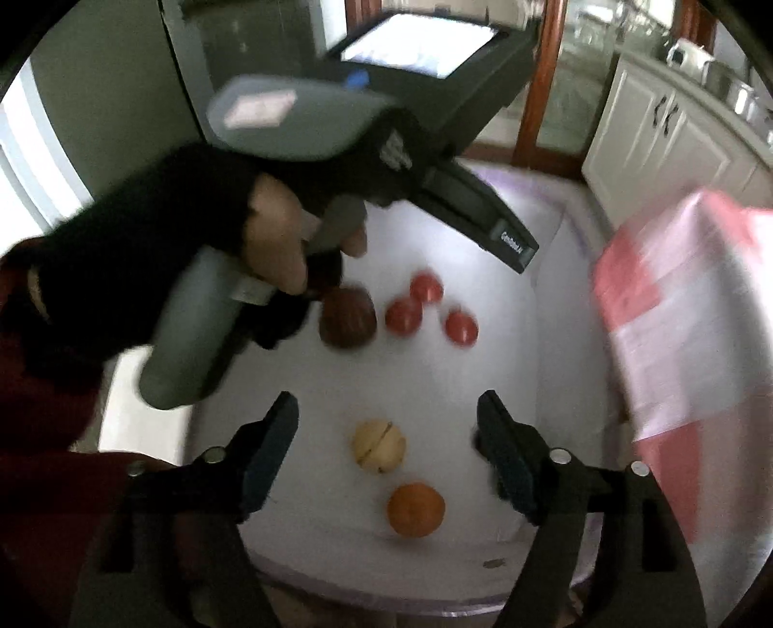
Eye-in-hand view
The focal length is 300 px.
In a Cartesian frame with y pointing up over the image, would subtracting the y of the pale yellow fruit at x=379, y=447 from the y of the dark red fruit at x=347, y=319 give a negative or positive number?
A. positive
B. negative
A. positive
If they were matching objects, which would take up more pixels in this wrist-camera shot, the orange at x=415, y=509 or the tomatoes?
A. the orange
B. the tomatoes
A. the orange
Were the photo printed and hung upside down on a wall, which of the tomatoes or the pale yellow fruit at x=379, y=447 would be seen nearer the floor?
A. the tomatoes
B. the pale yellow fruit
A. the tomatoes
